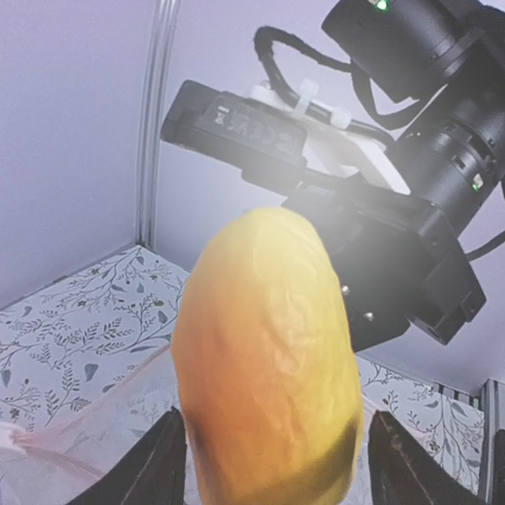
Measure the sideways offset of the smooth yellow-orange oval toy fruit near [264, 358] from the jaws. Left: 0.3 centimeters
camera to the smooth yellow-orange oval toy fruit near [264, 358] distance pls Around 8.2 centimeters
